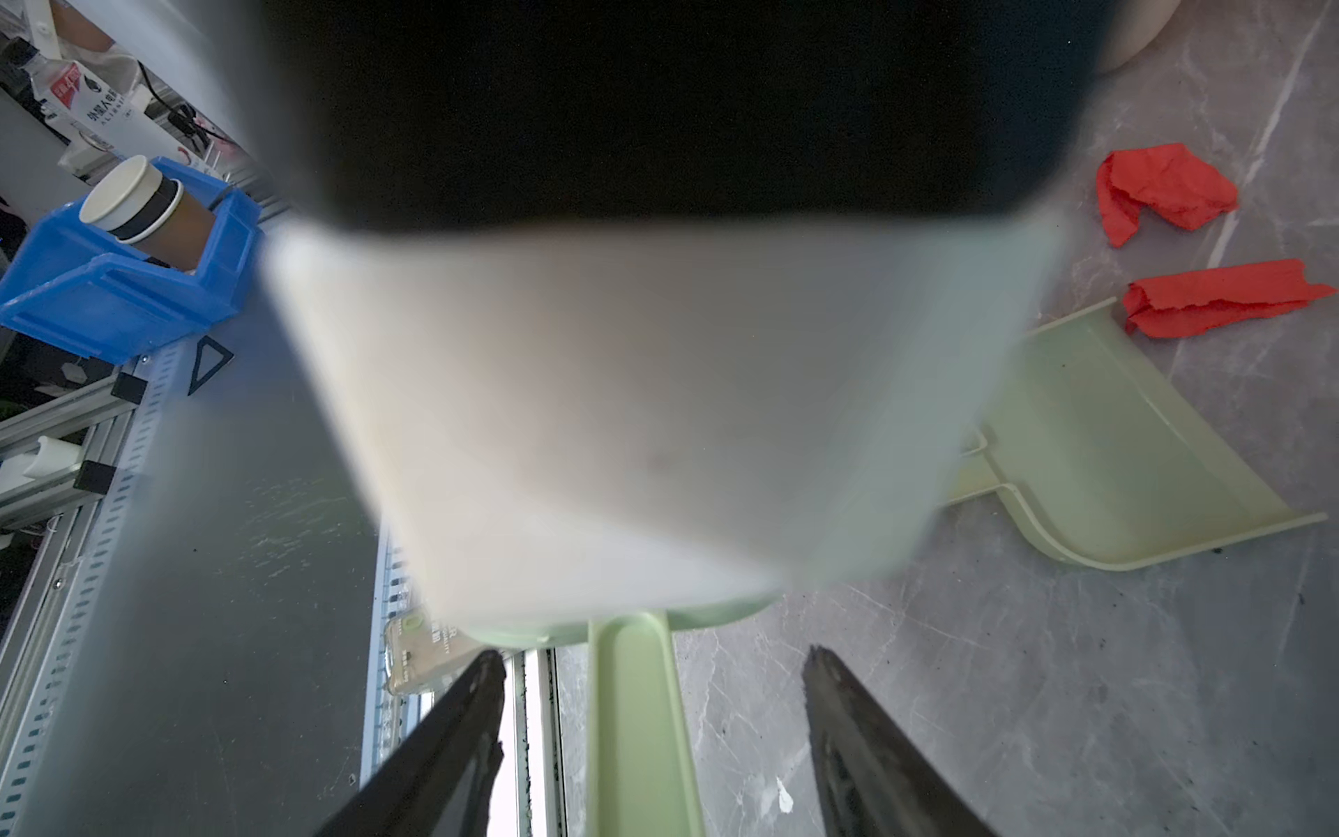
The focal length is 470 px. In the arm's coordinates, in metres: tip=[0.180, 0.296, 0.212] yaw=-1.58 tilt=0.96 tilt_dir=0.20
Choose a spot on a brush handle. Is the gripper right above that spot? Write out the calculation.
Brush handle: pixel (637, 726)
Where the gripper would land: (658, 671)
Offset right in the picture ~ -0.003 m
Offset up in the picture ~ -0.009 m
Picture right, in the arm's axes = (cos(yaw), sin(yaw)) = (cos(-1.58), sin(-1.58)) = (-0.009, -1.000)
Picture up, in the arm's axes = (-sin(yaw), cos(yaw)) = (1.000, -0.009)
Move = offset right * picture right + offset up * picture up = -0.003 * (-0.009, -1.000) + (-0.009) * (1.000, -0.009) = (-0.009, 0.003) m
Target = tip + move = (0.180, 0.296) + (-0.009, 0.003) = (0.171, 0.299) m
Distance to move = sqrt((-0.009)**2 + 0.003**2) = 0.009 m
Lined up (within 0.02 m)? 0.009 < 0.02, so yes
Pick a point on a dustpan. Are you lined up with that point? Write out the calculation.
Dustpan: pixel (1108, 448)
Where the gripper would land: (658, 671)
Offset right in the picture ~ 0.205 m
Offset up in the picture ~ 0.096 m
Picture right, in the arm's axes = (cos(yaw), sin(yaw)) = (cos(-1.58), sin(-1.58)) = (-0.009, -1.000)
Picture up, in the arm's axes = (-sin(yaw), cos(yaw)) = (1.000, -0.009)
Move = offset right * picture right + offset up * picture up = 0.205 * (-0.009, -1.000) + 0.096 * (1.000, -0.009) = (0.094, -0.206) m
Target = tip + move = (0.180, 0.296) + (0.094, -0.206) = (0.274, 0.090) m
Distance to move = sqrt(0.094**2 + (-0.206)**2) = 0.226 m
Lined up (within 0.02 m)? 0.226 >= 0.02, so no
